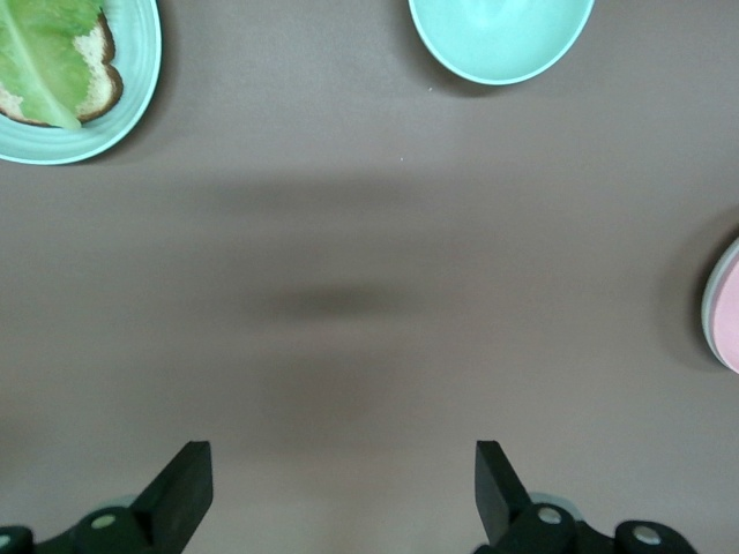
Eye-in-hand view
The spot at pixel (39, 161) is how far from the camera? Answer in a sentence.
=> The spot at pixel (39, 161) sits 0.339 meters from the camera.
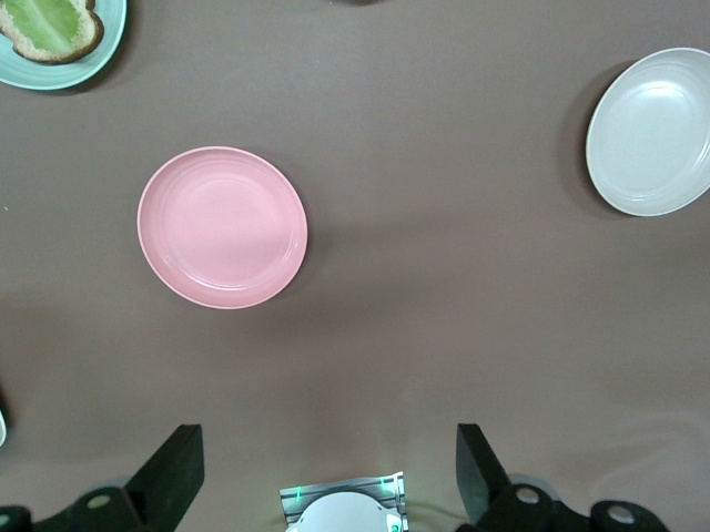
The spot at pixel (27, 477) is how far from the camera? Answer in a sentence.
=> The spot at pixel (27, 477) sits 0.621 meters from the camera.
